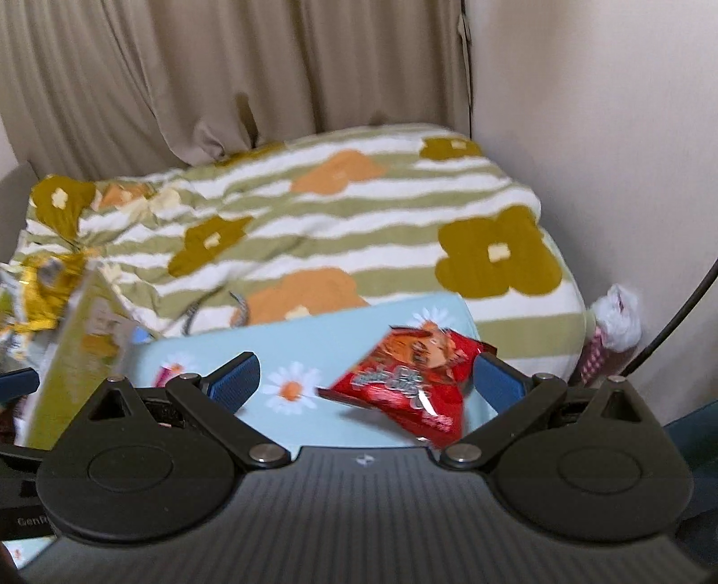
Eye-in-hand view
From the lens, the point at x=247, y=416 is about 11 in away.
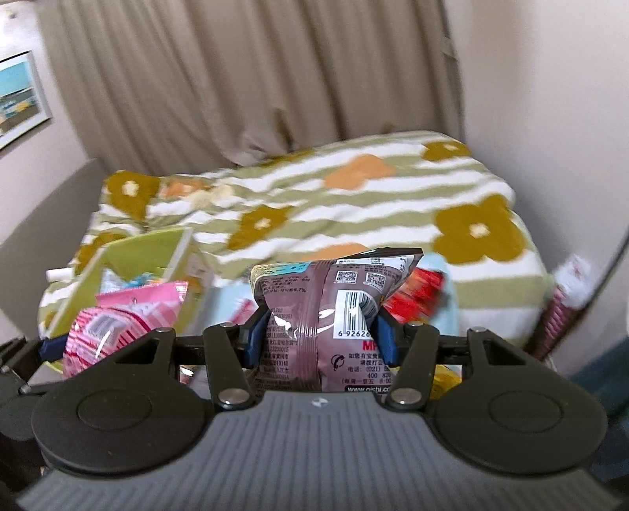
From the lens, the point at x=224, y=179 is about 54 in away.
